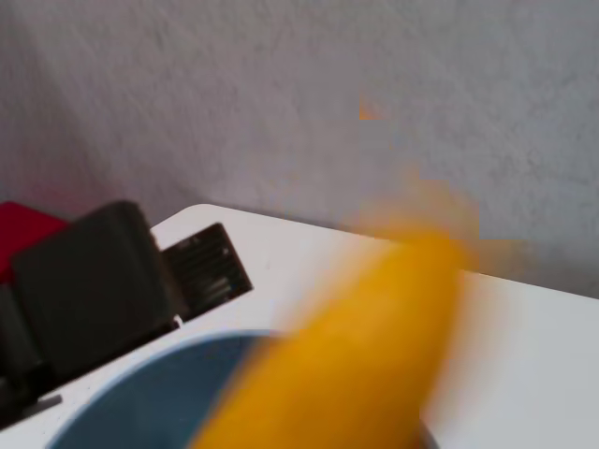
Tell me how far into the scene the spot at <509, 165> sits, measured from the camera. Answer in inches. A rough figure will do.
21 in
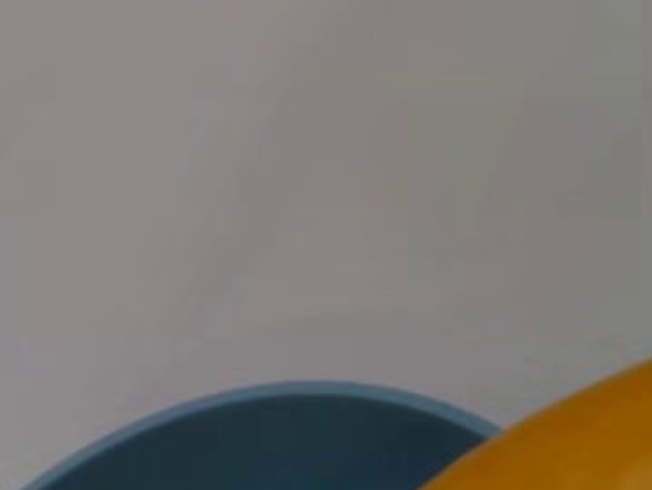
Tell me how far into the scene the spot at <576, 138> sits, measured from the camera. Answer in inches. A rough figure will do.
13 in
